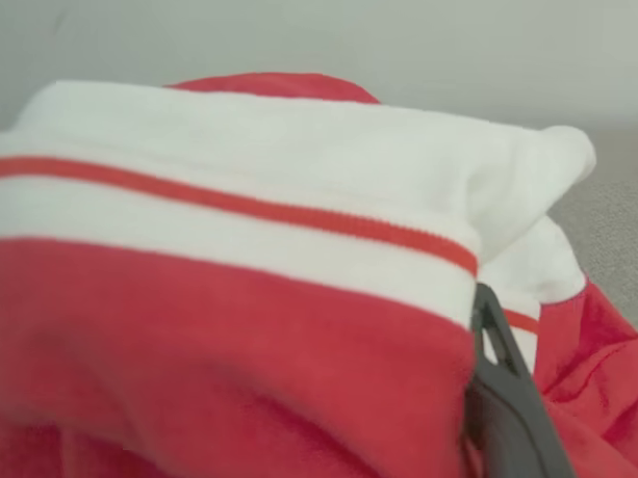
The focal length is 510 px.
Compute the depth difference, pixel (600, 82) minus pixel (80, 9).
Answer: ~5.2 inches
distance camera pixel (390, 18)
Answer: ~15.8 inches
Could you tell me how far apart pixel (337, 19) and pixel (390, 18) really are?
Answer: ~1.7 inches
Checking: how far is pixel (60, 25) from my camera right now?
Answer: ~14.1 inches
